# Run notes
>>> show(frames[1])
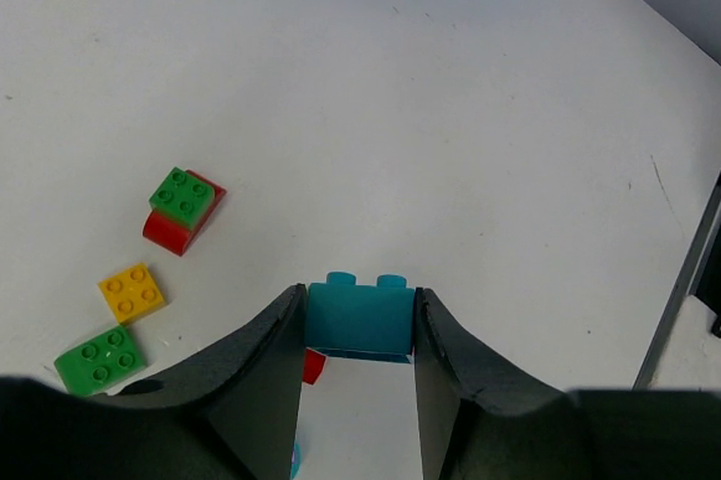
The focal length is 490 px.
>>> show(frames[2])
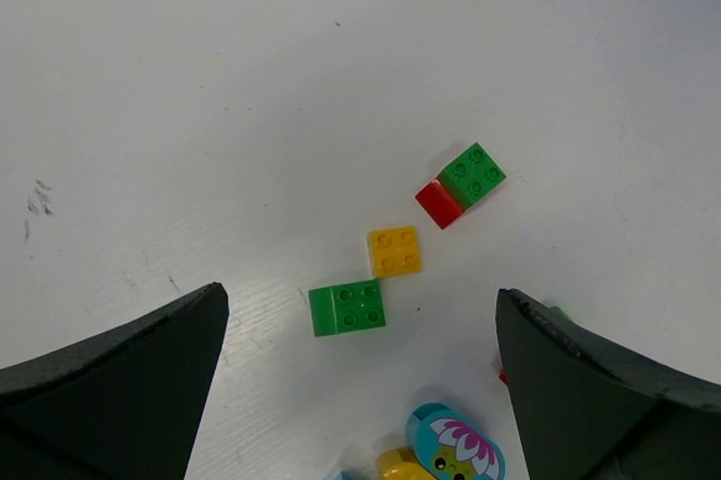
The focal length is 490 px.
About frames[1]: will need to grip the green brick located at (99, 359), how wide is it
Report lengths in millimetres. 32 millimeters
